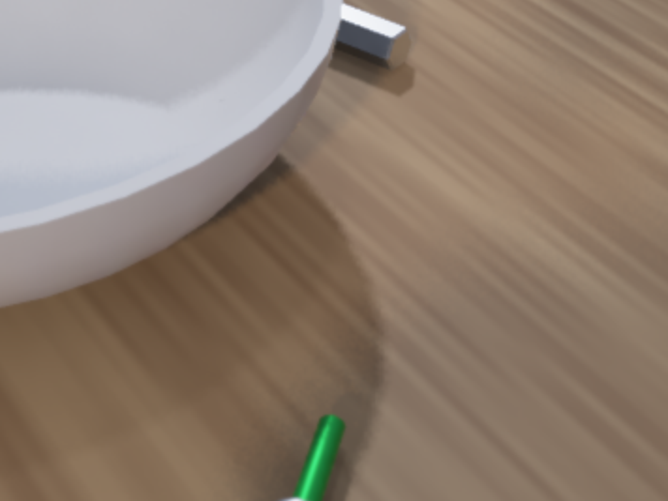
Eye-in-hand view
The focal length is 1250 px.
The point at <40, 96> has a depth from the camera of 24.5cm.
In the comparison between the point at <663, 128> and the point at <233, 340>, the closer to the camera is the point at <233, 340>.
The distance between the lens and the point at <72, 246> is 16.9cm.
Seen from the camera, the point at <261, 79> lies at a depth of 22.8cm.
